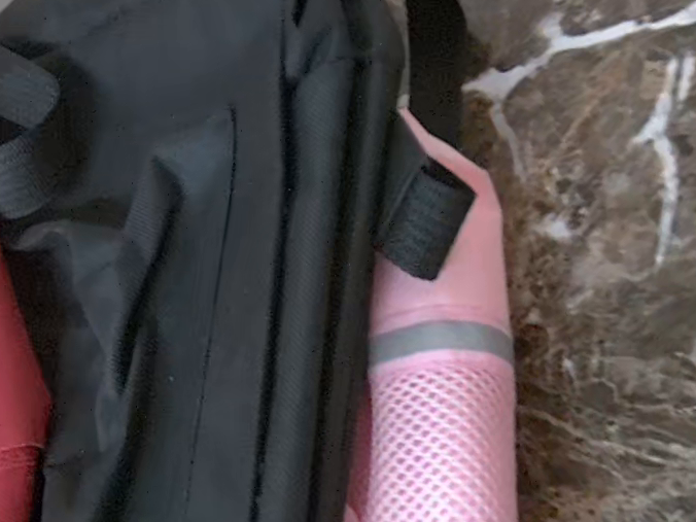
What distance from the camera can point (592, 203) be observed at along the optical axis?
24.7 cm

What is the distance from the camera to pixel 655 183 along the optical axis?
236 mm

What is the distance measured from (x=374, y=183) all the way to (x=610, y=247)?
0.290ft

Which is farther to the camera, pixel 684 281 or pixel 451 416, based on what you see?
pixel 684 281

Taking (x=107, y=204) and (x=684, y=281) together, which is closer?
(x=684, y=281)

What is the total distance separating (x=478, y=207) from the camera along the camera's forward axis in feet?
0.748

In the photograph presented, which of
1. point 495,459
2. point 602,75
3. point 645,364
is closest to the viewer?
point 495,459

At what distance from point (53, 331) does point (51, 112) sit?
3.05 inches

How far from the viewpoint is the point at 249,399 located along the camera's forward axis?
0.625 ft

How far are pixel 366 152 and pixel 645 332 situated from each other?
0.341ft

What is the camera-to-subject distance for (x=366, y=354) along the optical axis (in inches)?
8.25

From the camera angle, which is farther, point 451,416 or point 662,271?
point 662,271

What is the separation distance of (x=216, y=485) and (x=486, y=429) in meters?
0.078

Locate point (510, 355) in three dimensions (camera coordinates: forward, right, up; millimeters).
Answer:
(212, 50, -28)

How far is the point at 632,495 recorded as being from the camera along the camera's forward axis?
20.5 centimetres

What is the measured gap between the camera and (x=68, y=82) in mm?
288

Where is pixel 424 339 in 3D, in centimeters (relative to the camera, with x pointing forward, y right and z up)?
(20.4, 2.3, -2.2)

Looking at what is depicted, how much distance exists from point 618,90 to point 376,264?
11.2 centimetres

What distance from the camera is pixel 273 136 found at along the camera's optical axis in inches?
8.30

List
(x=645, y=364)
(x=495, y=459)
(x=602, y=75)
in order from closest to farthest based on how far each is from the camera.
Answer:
(x=495, y=459), (x=645, y=364), (x=602, y=75)

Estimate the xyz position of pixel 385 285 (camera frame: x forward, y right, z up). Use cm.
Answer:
(21.5, 1.2, -0.8)

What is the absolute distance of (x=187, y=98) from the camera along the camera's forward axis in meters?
0.249

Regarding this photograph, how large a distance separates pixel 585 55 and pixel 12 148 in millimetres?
218
